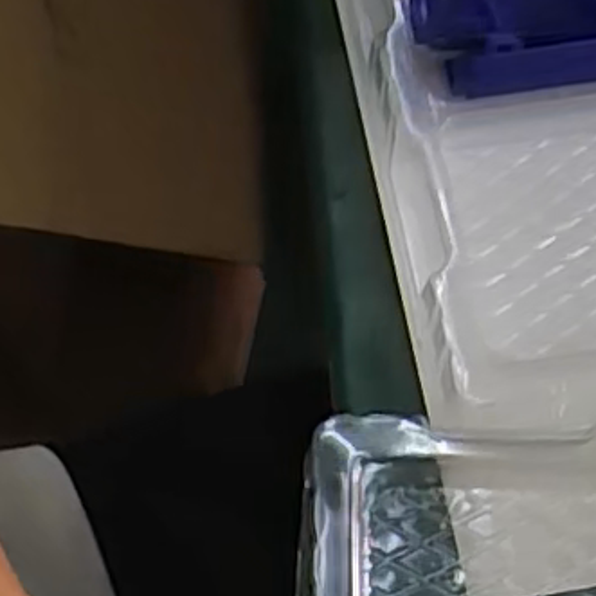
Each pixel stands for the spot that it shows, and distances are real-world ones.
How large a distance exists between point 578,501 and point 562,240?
0.101m

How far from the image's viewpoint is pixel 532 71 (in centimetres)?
38.4

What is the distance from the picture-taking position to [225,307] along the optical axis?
0.618m

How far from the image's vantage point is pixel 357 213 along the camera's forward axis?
1.278 feet

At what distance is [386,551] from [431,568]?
15 mm

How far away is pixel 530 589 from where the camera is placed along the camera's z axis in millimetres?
314

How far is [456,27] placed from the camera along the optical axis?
1.284ft

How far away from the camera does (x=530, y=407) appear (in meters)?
0.330

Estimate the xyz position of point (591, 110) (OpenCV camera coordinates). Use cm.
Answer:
(11.2, -7.1, 39.2)

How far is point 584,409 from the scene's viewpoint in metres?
0.334

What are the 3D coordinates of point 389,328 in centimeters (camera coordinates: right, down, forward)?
(3.3, 1.1, 36.9)

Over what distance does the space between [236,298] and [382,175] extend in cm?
24.7

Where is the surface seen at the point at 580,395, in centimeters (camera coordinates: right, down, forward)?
(9.4, 3.2, 33.3)

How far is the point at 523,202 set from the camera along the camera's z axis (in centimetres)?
38.1

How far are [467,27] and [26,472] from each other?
0.281 meters

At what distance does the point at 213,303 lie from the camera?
2.009ft

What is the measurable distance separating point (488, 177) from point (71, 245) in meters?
0.270
